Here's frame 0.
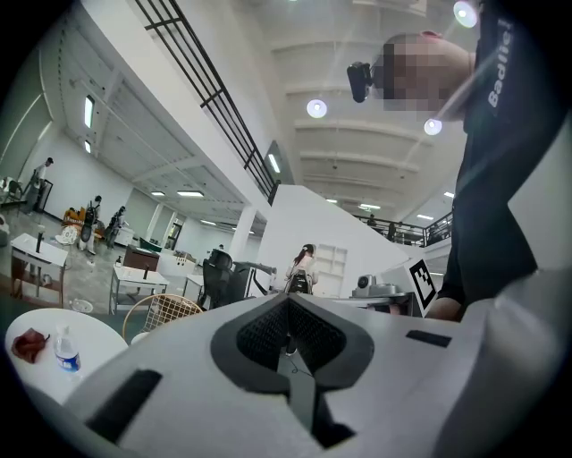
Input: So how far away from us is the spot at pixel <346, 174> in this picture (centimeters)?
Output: Estimated at 586 cm.
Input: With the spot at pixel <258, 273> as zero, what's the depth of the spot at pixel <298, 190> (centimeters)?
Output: The spot at pixel <298, 190> is 181 cm farther back.
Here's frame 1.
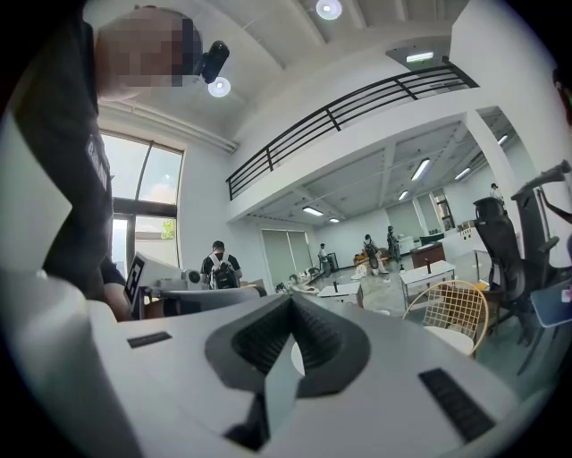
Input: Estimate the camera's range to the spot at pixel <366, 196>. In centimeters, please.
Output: That's 451 cm.
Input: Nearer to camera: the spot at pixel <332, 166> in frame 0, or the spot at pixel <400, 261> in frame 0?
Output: The spot at pixel <400, 261> in frame 0, by the look of it.
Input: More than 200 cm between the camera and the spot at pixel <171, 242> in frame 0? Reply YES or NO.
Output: YES
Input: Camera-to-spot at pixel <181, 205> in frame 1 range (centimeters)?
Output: 257 cm from the camera.
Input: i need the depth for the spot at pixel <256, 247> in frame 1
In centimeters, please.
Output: Estimated at 401 cm.
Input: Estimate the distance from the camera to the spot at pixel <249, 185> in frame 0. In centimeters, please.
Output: Depth: 291 cm.
